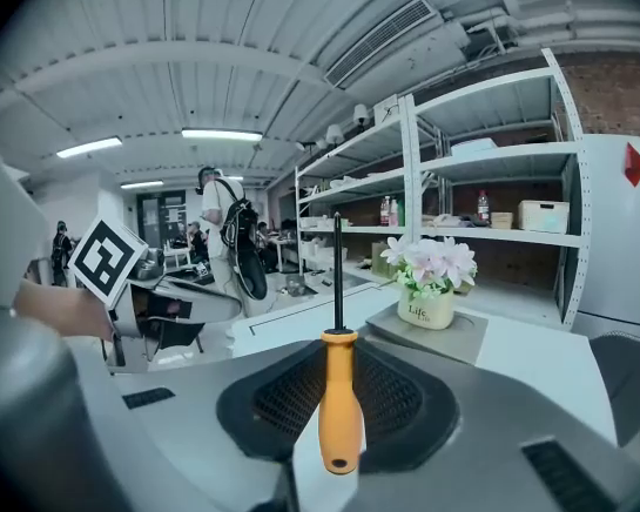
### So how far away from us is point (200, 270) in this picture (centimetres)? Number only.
152.0

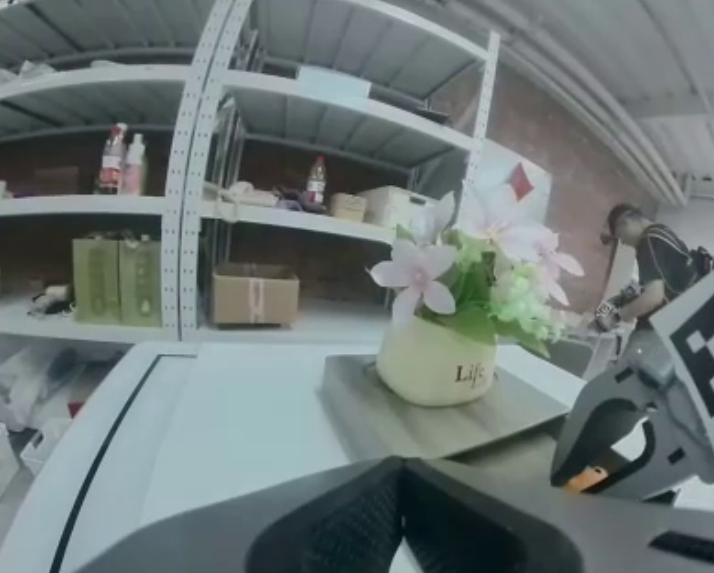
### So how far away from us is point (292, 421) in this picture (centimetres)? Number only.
26.3

